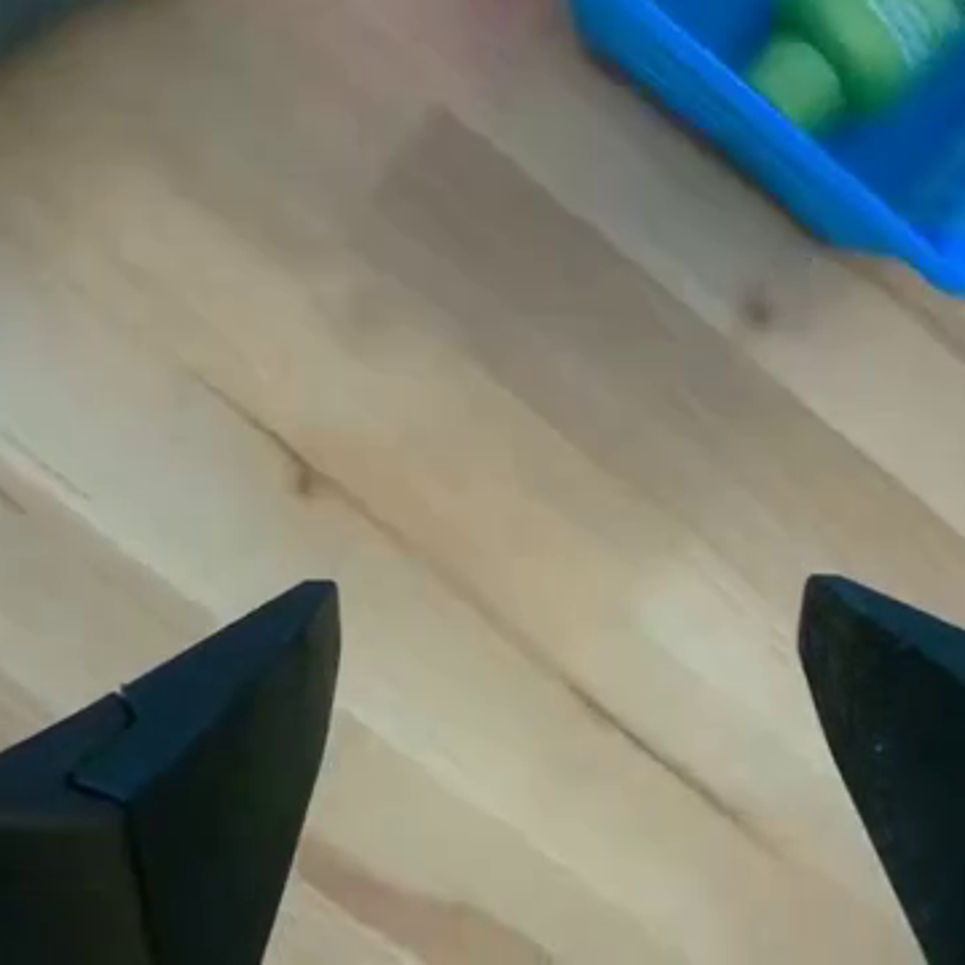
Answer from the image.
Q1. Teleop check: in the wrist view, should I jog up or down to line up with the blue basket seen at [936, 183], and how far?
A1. 50 mm up in the wrist view.

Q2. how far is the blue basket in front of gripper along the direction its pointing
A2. Approx. 118 mm.

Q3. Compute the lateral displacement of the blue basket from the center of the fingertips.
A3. My estimate is 88 mm to the right.

